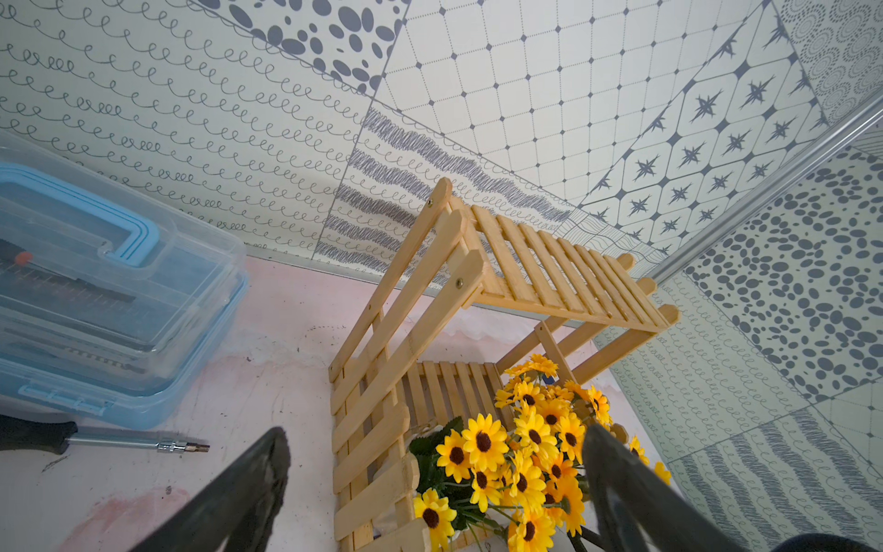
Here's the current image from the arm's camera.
Report fingertip-to-sunflowers near (x=515, y=458) range.
a. 15.2 in
b. 3.2 in
c. 1.5 in
d. 6.9 in
Answer: d
What is the Euclidean distance from the gripper fingertips to the screwdriver near (x=95, y=439)?
a. 13.2 in
b. 7.9 in
c. 4.7 in
Answer: a
How far to the left or right of where the gripper is pointing is the shelves near (x=549, y=267)?
a. left: 4.0 in
b. right: 4.0 in
Answer: b
Along the approach direction, how far must the gripper still advance to reach the shelves near (x=549, y=267)?
a. 1.6 in
b. 7.2 in
c. 0.7 in
d. 3.4 in
Answer: b
